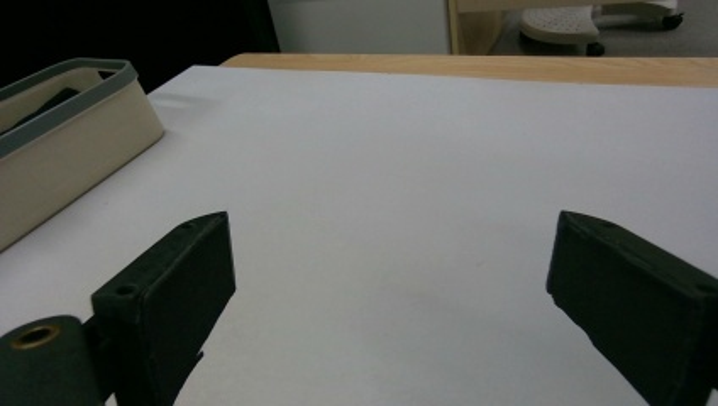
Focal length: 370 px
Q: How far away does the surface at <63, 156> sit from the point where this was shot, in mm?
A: I'd estimate 370 mm.
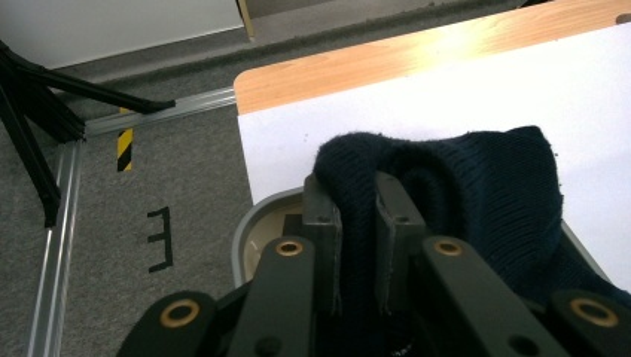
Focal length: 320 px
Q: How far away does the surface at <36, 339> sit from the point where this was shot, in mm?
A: I'd estimate 832 mm.
